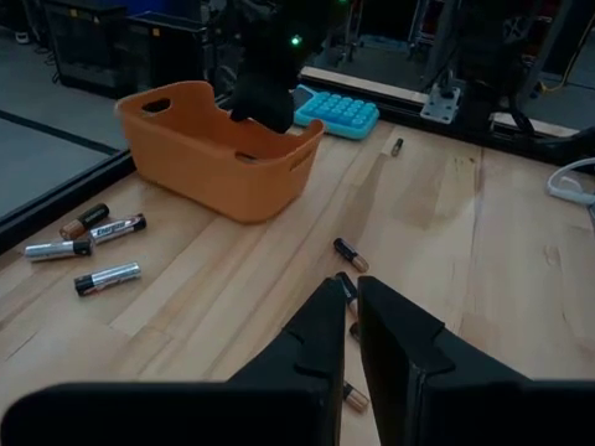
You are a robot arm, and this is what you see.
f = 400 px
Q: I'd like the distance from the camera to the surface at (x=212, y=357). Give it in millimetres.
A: The surface at (x=212, y=357) sits about 292 mm away.
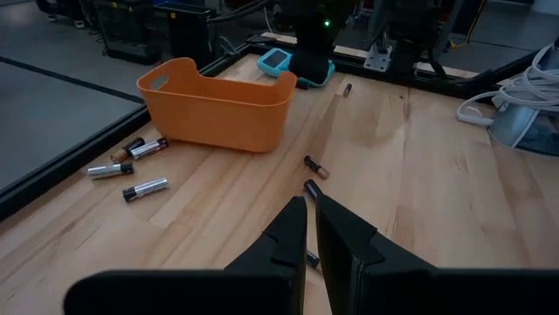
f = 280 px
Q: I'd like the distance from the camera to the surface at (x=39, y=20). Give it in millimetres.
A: The surface at (x=39, y=20) sits about 3361 mm away.
